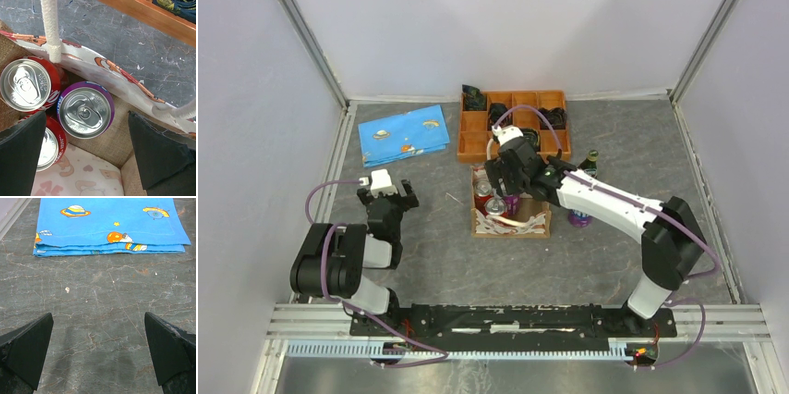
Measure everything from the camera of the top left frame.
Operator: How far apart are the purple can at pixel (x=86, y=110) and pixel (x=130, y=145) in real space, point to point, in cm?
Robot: They're about 15.8 cm apart.
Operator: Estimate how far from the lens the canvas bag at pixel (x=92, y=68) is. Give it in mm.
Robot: I'd estimate 168 mm.
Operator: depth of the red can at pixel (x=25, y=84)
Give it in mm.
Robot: The depth is 157 mm.
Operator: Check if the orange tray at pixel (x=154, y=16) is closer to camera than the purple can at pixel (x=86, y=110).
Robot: no
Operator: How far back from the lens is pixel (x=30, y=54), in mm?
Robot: The depth is 169 mm.
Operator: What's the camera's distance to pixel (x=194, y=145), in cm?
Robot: Estimated at 7.7 cm.
